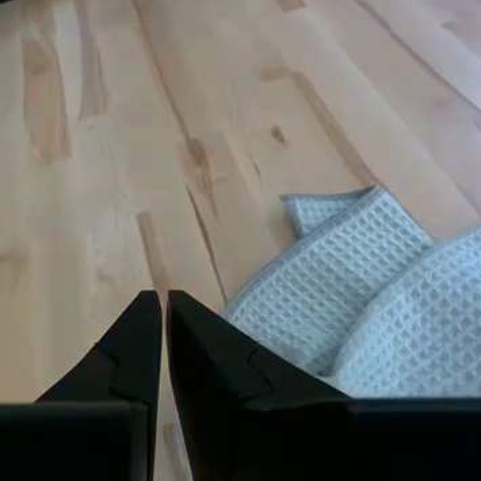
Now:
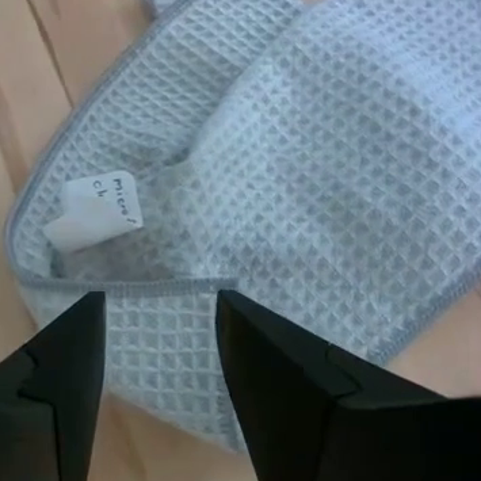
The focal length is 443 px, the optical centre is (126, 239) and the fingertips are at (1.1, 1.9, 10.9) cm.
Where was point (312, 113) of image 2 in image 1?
[441, 341]
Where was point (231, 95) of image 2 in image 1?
[369, 317]
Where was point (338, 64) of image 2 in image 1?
[465, 302]
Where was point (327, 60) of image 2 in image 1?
[455, 297]
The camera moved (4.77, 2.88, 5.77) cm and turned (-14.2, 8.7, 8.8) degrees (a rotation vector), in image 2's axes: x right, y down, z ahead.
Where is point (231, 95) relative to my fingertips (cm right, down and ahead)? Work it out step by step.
In image 1: (369, 317)
Lens distortion: small
Without the rotation = (369, 317) rotated by (14.2, -8.7, -8.8) degrees = (287, 175)
Parallax in y = 175 - 95 = 80 px
Pixels from centre = 175 - 239 = -64 px
Depth = (focal length · move down - pixels from centre · move ahead) / parallax = (443 · 2.88 - (-64) · 5.77) / 80 = (1275.84 - (-369.28)) / 80 = 1645.12 / 80 = 20.6 cm
Right of the camera = (x - centre x) · depth / focal length = (231 - 126) · 20.6 / 443 = 4.9 cm
Down from the camera = (y - centre y) · depth / focal length = (95 - 239) · 20.6 / 443 = -6.7 cm
Offset = (right, down, depth) - fingertips = (4.9, -6.7, 20.6) - (1.1, 1.9, 10.9) = (3.8, -8.6, 9.7) cm
Between the fingers? no
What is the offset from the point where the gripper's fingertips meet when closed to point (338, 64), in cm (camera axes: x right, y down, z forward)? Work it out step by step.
In image 1: (465, 302)
Lens distortion: small
Without the rotation = (465, 302) rotated by (14.2, -8.7, -8.8) degrees = (368, 148)
Parallax in y = 148 - 64 = 84 px
Pixels from centre = 148 - 239 = -91 px
Depth = (focal length · move down - pixels from centre · move ahead) / parallax = (443 · 2.88 - (-91) · 5.77) / 84 = (1275.84 - (-525.07)) / 84 = 1800.91 / 84 = 21.4 cm
Right of the camera ≈ 10.3 cm
Down from the camera ≈ -8.6 cm
Offset = (right, down, depth) - fingertips = (10.3, -8.6, 21.4) - (1.1, 1.9, 10.9) = (9.2, -10.5, 10.5) cm
Between the fingers? no
